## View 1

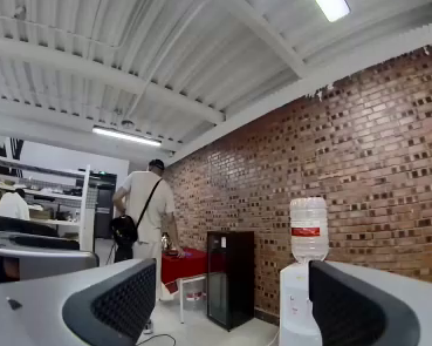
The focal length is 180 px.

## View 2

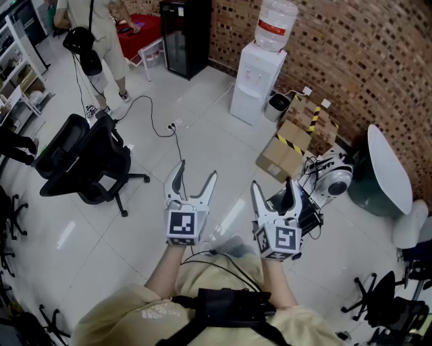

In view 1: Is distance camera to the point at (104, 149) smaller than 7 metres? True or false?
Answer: true
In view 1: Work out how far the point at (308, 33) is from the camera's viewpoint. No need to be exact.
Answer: 1.4 metres
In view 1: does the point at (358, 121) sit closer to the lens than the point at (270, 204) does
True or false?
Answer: true
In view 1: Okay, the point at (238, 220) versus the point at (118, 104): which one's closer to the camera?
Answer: the point at (238, 220)
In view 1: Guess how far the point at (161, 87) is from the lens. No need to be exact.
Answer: 2.2 metres
